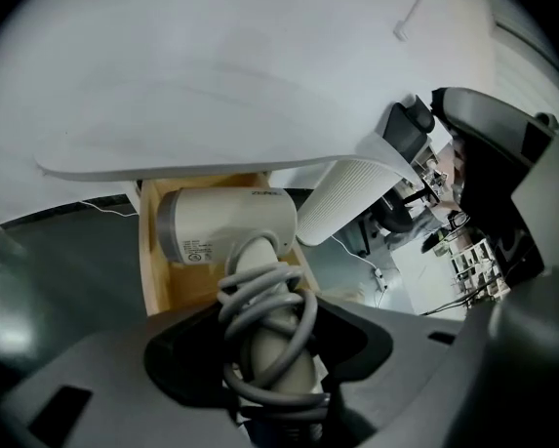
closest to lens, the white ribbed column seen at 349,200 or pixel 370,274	the white ribbed column seen at 349,200
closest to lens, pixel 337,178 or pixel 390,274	pixel 337,178
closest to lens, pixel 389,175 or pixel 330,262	pixel 389,175
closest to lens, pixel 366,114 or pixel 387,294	pixel 366,114
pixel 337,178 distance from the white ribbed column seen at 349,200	5.1 inches
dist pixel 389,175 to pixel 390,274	44.8 inches
